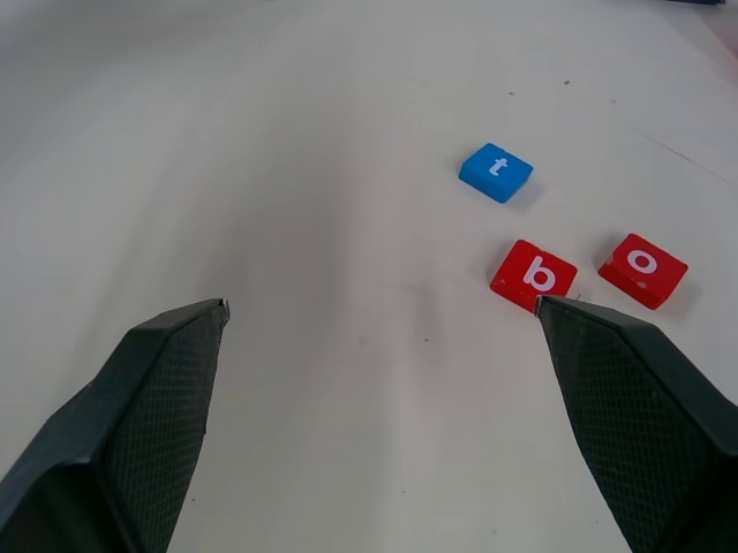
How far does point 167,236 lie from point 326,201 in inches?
3.33

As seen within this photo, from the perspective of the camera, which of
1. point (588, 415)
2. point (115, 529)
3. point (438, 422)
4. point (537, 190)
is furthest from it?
point (537, 190)

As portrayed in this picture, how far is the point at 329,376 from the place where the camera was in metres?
0.19

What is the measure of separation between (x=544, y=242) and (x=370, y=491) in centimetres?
15.3

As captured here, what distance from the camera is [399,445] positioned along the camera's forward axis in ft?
0.57

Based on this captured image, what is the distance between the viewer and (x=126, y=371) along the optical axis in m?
0.07

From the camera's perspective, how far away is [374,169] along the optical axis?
26.6 cm

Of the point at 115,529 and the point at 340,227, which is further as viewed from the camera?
the point at 340,227

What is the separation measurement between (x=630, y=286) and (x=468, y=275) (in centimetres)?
7.6

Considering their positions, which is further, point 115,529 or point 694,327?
point 694,327

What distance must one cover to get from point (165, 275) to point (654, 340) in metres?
0.20

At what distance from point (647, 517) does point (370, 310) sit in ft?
0.49

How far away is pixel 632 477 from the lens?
6.9 centimetres

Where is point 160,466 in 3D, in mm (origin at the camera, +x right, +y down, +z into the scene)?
(-30, 28, 67)

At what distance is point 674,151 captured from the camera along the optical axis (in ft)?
0.97

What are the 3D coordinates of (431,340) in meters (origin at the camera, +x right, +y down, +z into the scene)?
(0.031, 0.029, 0.201)

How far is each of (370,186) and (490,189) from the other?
0.07 m

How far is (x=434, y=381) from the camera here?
18.9 cm

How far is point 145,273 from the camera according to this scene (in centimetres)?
22.0

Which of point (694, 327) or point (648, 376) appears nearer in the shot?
point (648, 376)

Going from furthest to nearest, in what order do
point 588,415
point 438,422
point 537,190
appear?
point 537,190 → point 438,422 → point 588,415

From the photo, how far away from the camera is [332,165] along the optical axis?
0.875 feet

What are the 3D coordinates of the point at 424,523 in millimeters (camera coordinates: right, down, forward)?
(22, 86, 156)
